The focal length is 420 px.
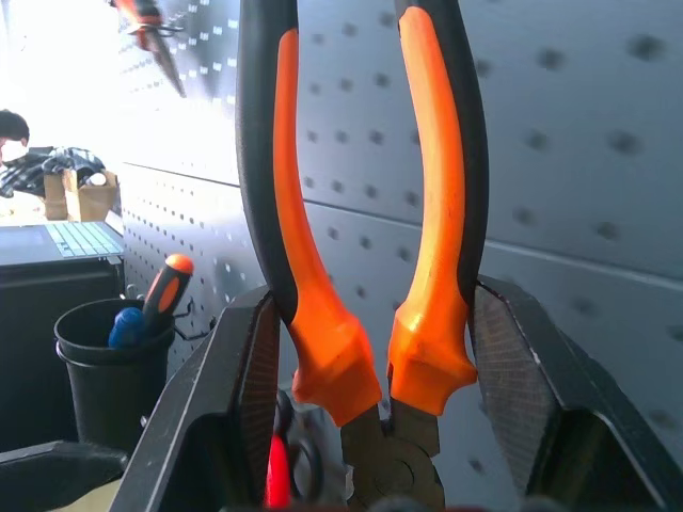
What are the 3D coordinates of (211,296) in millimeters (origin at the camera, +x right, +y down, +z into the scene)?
(-107, 35, 365)

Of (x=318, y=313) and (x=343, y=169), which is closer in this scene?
(x=318, y=313)

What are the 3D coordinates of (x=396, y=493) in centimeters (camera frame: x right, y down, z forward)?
(1.3, 5.2, 9.0)

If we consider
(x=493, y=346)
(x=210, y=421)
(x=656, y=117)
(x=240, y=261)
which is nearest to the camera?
(x=210, y=421)

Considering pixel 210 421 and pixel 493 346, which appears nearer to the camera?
pixel 210 421

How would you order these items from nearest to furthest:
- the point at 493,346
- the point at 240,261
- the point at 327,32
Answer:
1. the point at 493,346
2. the point at 327,32
3. the point at 240,261

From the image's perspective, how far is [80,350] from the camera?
0.32 metres

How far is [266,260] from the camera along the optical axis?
3.44 inches

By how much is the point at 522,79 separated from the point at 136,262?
52.5 cm

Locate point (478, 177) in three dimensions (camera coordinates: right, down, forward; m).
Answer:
(0.029, -0.016, 0.085)

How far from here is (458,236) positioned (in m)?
0.09

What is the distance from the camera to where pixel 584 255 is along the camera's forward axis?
0.13 m

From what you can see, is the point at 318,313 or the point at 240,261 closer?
the point at 318,313

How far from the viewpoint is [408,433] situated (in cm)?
9.1

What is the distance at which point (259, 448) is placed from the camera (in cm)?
7.3

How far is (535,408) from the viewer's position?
0.219ft

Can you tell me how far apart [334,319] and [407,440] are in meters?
0.03

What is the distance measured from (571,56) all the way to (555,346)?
10.0cm

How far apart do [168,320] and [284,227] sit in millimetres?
297

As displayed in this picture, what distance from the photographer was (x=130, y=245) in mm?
560

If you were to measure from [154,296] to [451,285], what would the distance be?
306 millimetres

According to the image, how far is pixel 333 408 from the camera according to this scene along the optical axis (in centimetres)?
9.1

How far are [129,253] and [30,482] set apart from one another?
0.43 metres
